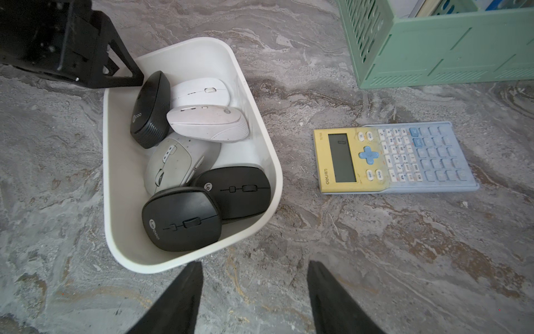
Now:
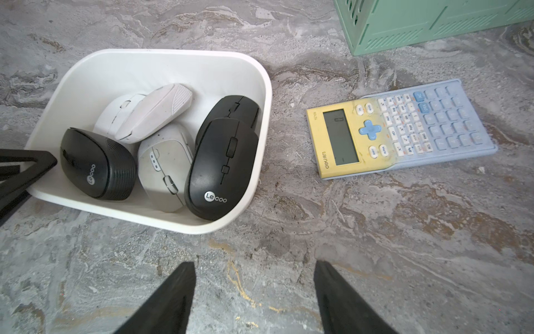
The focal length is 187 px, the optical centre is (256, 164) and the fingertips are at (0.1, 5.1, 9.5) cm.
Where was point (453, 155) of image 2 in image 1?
[440, 187]
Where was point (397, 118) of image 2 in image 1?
[394, 148]
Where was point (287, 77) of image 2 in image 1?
[299, 99]
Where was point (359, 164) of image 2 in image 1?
[356, 184]
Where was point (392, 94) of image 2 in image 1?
[390, 126]
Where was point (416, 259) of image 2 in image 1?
[401, 277]
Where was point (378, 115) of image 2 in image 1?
[376, 143]
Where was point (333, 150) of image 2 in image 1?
[334, 168]
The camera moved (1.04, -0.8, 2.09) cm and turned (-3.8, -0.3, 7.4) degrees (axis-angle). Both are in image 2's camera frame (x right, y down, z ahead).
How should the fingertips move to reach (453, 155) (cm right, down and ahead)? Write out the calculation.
Match in image 1: (440, 187)
Lens distortion: small
Without the rotation = (440, 187) rotated by (3.8, 0.3, -7.4) degrees = (442, 151)
Disparity in x = 442 - 453 = -11 px
Pixels from centre = 442 - 256 = 186 px
Depth = (focal length * move right - pixels from centre * move ahead) / disparity = (187 * 1.04 - 186 * 2.09) / (-11) = (194.48 - 388.74) / (-11) = -194.26 / (-11) = 17.7 cm
Right of the camera ~ 18.8 cm
Down from the camera ~ -0.8 cm
Offset = (right, down, depth) - fingertips = (18.8, -0.8, 17.7) - (0.1, 5.1, 9.5) = (18.7, -5.9, 8.2) cm
Is that point where the fingertips would close? no
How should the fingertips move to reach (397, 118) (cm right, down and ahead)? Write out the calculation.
Match in image 1: (394, 148)
Lens distortion: small
Without the rotation = (394, 148) rotated by (3.8, 0.3, -7.4) degrees = (393, 117)
Disparity in x = 393 - 397 = -4 px, too small to triangulate
Estimated depth ~ 19.7 cm
Right of the camera ~ 15.0 cm
Down from the camera ~ -4.6 cm
Offset = (right, down, depth) - fingertips = (15.0, -4.6, 19.7) - (0.1, 5.1, 9.5) = (14.9, -9.7, 10.2) cm
Is that point where the fingertips would close? no
